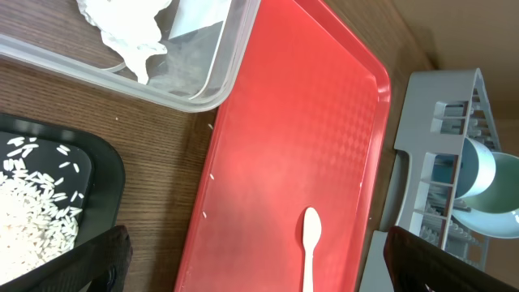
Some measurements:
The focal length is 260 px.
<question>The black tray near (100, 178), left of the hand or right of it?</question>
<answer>I'm going with left.</answer>
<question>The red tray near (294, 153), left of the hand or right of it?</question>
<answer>I'm going with right.</answer>
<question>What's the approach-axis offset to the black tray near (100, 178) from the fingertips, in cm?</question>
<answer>Still 7.0 cm.</answer>
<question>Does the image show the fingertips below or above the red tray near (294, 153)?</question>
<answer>The fingertips appear below the red tray near (294, 153) in the image.</answer>
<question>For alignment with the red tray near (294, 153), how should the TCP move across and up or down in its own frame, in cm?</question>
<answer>Go 3.9 cm to the right and 6.6 cm down.</answer>
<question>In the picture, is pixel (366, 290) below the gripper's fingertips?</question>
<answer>Yes.</answer>
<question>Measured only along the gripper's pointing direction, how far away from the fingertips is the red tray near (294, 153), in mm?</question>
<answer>193 mm from the fingertips.</answer>
